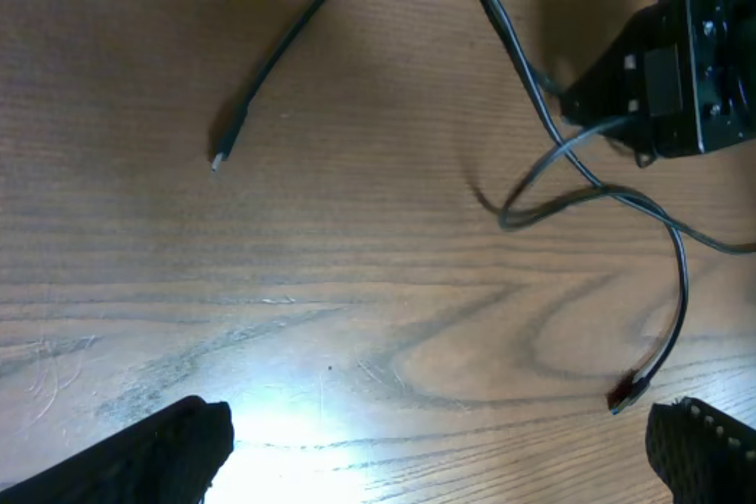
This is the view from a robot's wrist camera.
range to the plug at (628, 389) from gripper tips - 28.9 cm.
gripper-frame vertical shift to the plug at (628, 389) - 16.4 cm down.
